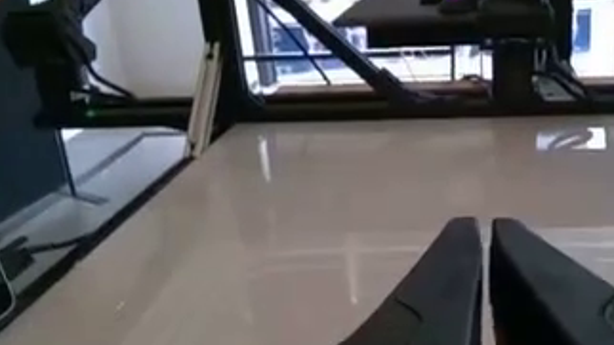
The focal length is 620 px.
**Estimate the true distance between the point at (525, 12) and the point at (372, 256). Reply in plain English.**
About 370 mm.

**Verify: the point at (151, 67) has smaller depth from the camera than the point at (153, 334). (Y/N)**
N

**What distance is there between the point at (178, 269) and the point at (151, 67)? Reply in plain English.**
I get 3537 mm.

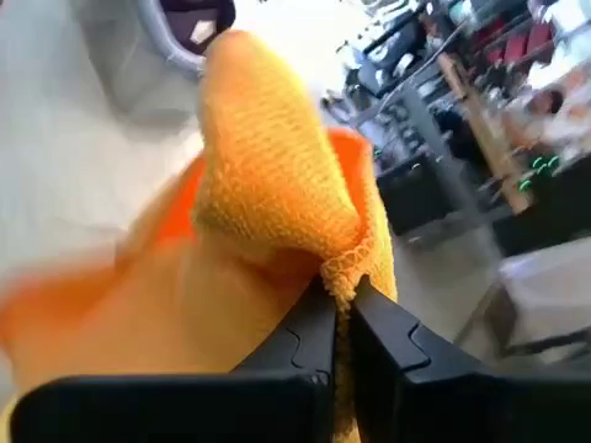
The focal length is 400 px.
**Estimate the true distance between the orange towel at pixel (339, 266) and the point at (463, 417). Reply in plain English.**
About 58 mm.

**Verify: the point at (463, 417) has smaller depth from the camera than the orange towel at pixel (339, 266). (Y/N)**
Y

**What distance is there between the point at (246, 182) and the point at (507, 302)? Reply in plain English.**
I get 4227 mm.

